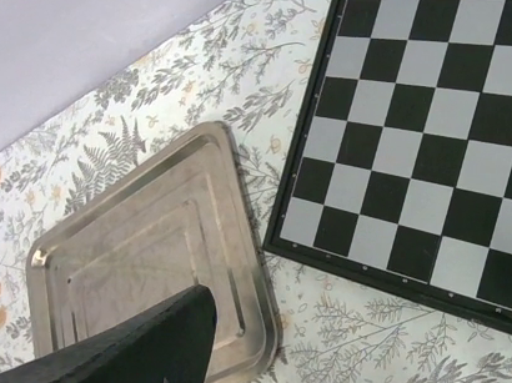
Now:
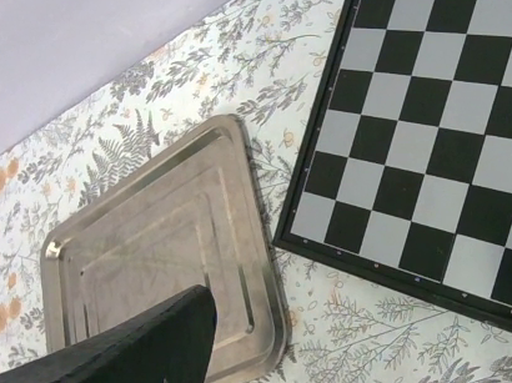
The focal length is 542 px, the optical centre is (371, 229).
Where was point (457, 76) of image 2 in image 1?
[440, 83]
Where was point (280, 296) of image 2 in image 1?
[270, 299]
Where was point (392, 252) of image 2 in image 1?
[380, 255]
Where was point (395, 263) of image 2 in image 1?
[383, 265]
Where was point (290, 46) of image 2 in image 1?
[275, 54]
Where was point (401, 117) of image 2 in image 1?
[386, 124]
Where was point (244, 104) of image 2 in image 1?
[230, 111]
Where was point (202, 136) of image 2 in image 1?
[190, 143]
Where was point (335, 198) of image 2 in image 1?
[323, 203]
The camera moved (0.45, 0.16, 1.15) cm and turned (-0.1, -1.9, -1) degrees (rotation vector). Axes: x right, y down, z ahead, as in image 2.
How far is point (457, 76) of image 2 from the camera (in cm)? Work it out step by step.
Match in image 1: (440, 83)
Lens distortion: small
Without the rotation = (440, 83) rotated by (0.1, 1.9, 1) degrees = (461, 83)
Shift in y = 83 - 76 = 7 px, too small to triangulate
Estimated depth ~ 39.2 cm
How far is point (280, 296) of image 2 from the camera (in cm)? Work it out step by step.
Match in image 1: (270, 299)
Lens distortion: small
Without the rotation = (270, 299) rotated by (0.1, 1.9, 1) degrees = (287, 296)
Shift in x = 287 - 280 = 7 px, too small to triangulate
Estimated depth ~ 47.2 cm
